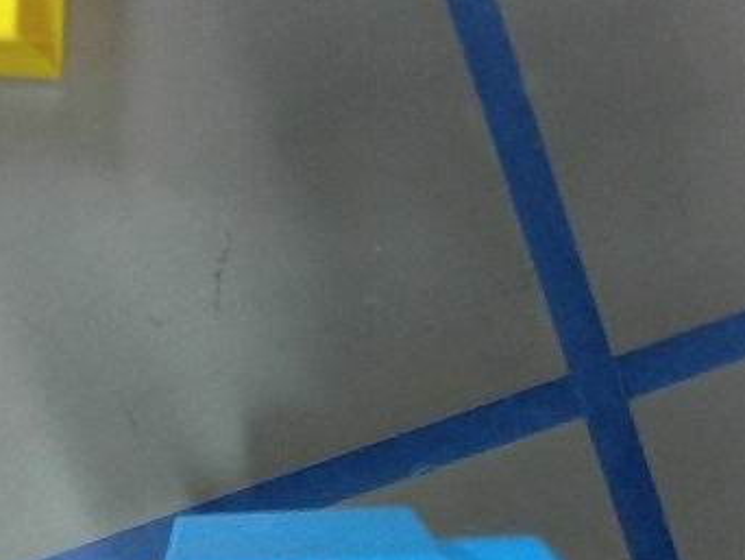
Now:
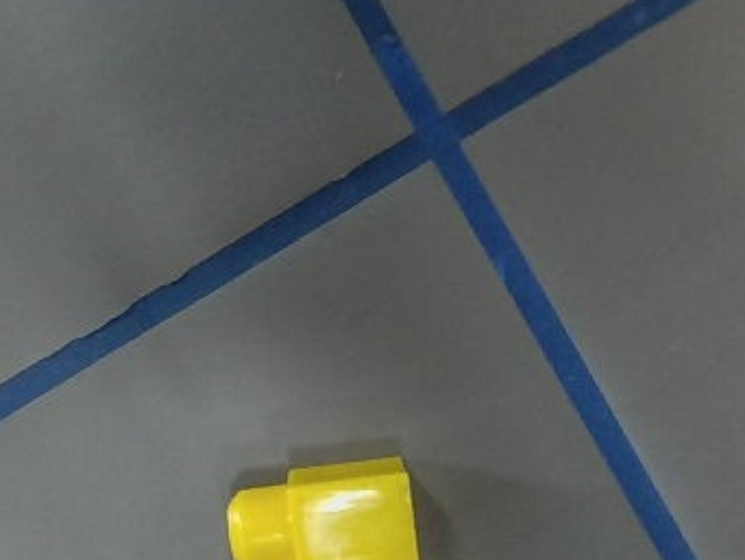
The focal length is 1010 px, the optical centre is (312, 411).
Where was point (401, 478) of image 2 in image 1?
out of view
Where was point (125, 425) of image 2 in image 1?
out of view
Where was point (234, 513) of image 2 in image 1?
out of view
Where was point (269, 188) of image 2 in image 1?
out of view
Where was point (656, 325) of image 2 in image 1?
out of view
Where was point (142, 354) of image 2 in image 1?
out of view
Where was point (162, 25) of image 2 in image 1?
out of view
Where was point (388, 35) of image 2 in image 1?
out of view
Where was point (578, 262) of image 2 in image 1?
out of view
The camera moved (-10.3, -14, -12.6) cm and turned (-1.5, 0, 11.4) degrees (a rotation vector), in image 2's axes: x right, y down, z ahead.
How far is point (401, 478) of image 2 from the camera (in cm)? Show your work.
Same point in image 1: out of view, so can't triangulate
Estimated depth ≈ 30.2 cm
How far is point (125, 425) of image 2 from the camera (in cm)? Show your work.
Same point in image 1: out of view, so can't triangulate
Estimated depth ≈ 33.2 cm
